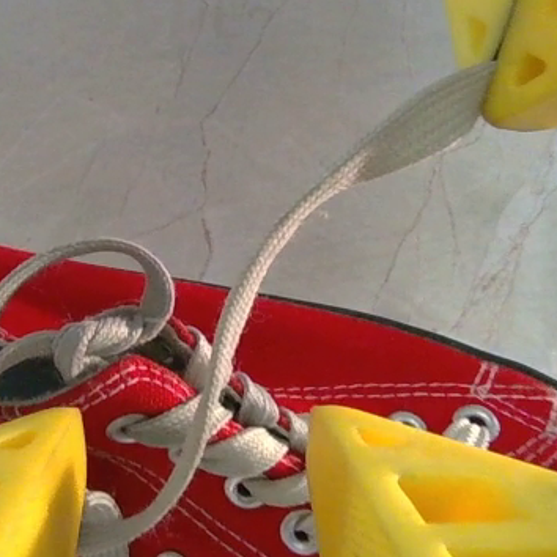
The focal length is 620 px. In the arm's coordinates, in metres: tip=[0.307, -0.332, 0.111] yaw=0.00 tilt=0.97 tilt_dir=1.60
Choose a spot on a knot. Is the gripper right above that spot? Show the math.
Knot: pixel (85, 345)
Going straight down, the gripper lands at: (201, 467)
Gap right in the picture ≈ -0.021 m
Gap up in the picture ≈ 0.020 m
Picture right, in the arm's axes = (cos(yaw), sin(yaw)) = (cos(0.00), sin(0.00)) = (1.000, 0.000)
Picture up, in the arm's axes = (-sin(yaw), cos(yaw)) = (0.000, 1.000)
Move = gap right * picture right + gap up * picture up = -0.021 * (1.000, 0.000) + 0.020 * (0.000, 1.000) = (-0.021, 0.020) m
Goal = tip + move = (0.307, -0.332) + (-0.021, 0.020) = (0.286, -0.312) m
Length of the move = sqrt((-0.021)^2 + 0.020^2) = 0.029 m
Lined up (within 0.02 m)? 0.029 >= 0.02, so no
